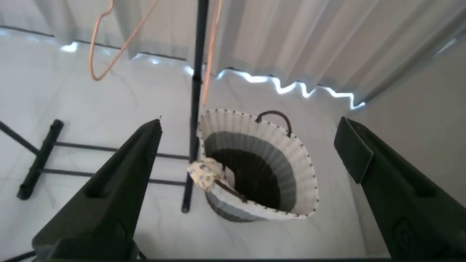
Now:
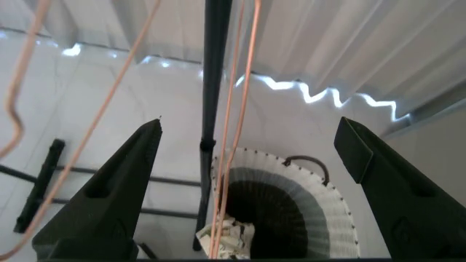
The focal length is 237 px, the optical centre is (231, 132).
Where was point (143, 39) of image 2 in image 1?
[136, 37]
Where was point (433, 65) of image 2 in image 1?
[375, 58]
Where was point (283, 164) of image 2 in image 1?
[256, 121]
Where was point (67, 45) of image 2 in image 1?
[66, 42]
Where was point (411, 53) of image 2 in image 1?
[356, 47]
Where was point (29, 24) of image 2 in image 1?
[32, 23]
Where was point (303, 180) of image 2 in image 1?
[272, 136]
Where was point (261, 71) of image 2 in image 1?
[239, 67]
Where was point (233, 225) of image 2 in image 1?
[216, 161]
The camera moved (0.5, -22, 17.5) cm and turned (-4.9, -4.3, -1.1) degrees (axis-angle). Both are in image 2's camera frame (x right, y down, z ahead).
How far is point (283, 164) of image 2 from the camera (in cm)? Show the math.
Match in image 1: (256, 121)
Lens distortion: small
Without the rotation = (256, 121) rotated by (4.9, 4.3, 1.1) degrees = (275, 101)
Shift in y = 101 - 164 = -63 px
Pixels from centre = 101 - 132 = -31 px
Depth = (focal length * move down - pixels from centre * move ahead) / shift = (237 * (-22) - (-31) * 17.5) / (-63) = (-5214 - (-542.5)) / (-63) = -4671.5 / (-63) = 74.2 cm
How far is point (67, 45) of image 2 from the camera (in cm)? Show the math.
Match in image 1: (66, 42)
Lens distortion: small
Without the rotation = (66, 42) rotated by (4.9, 4.3, 1.1) degrees = (88, 20)
Shift in y = 20 - 45 = -25 px
Pixels from centre = 20 - 132 = -112 px
Depth = (focal length * move down - pixels from centre * move ahead) / shift = (237 * (-22) - (-112) * 17.5) / (-25) = (-5214 - (-1960)) / (-25) = -3254 / (-25) = 130.2 cm
